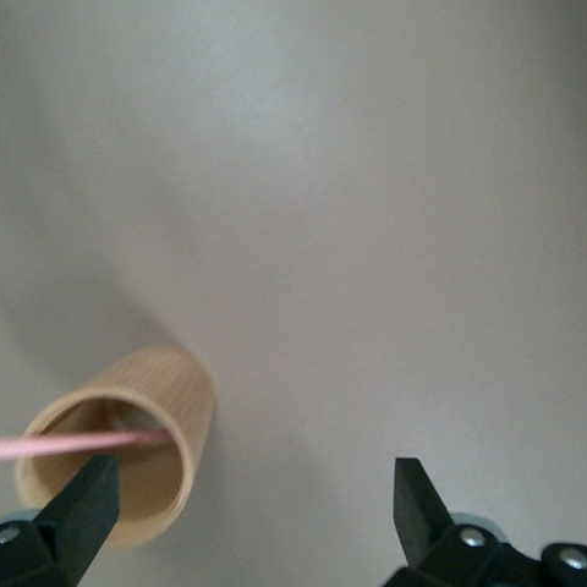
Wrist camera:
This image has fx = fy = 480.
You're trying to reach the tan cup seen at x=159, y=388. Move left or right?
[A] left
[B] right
[A]
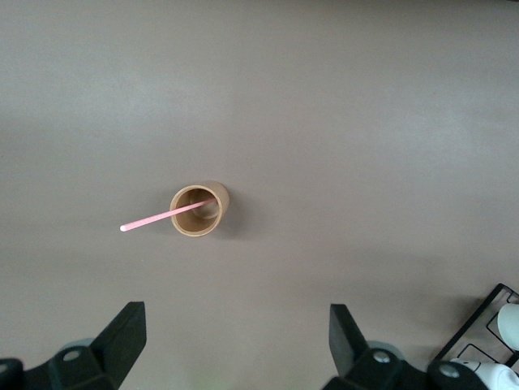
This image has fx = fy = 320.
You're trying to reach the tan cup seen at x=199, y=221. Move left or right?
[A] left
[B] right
[A]
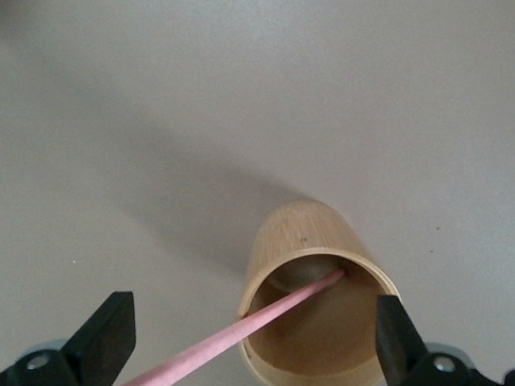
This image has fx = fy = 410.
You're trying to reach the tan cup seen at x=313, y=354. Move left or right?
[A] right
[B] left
[A]
